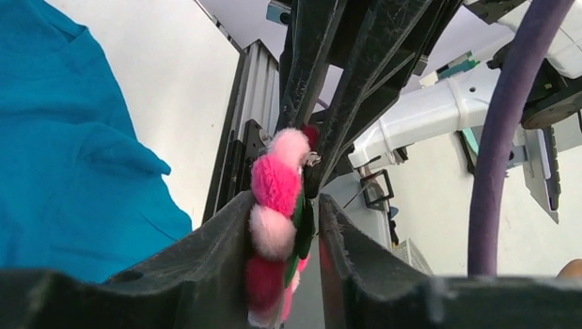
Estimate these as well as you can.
How far does the camera sit from the point at [464, 163]?
1: 9.8 m
2: 2.7 m
3: 1.4 m
4: 5.1 m
2
If I'm looking through this camera, how far away is the point at [199, 95]?
1: 1.8 m
2: 3.3 m
3: 0.5 m
4: 1.0 m
3
camera to the point at [544, 227] distance pls
1: 10.5 m
2: 2.2 m
3: 4.8 m
2
